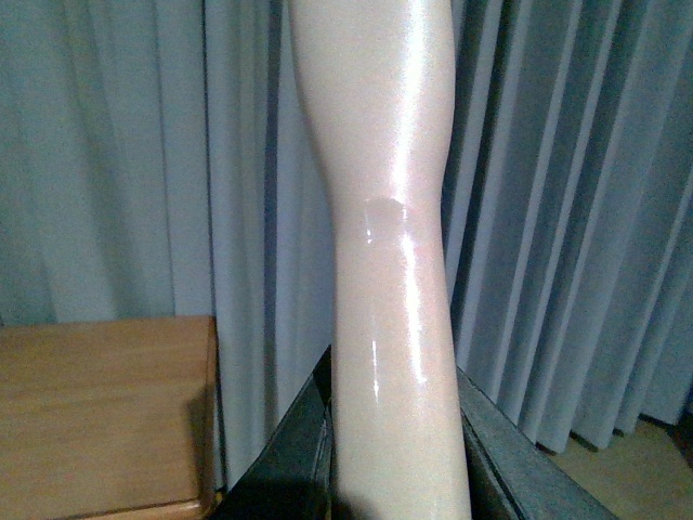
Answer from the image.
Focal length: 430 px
i need the depth for the spot at pixel 332,128
Give it in centimetres. Answer in JSON.
Answer:
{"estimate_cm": 8.9}
Am I right that the spot at pixel 247,288 is closer to the camera than the spot at pixel 537,342, or not? Answer in JSON.
Answer:
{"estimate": true}
Camera distance of the spot at pixel 162,364, in centimetres? Answer in JSON.
Answer:
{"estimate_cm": 63.5}
Give me the depth of the spot at pixel 222,43. Give it in centimetres. Answer in JSON.
Answer:
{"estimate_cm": 63.3}
Given 55 cm, is the spot at pixel 231,270 nearer the camera than that? Answer in JSON.
Answer:
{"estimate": false}
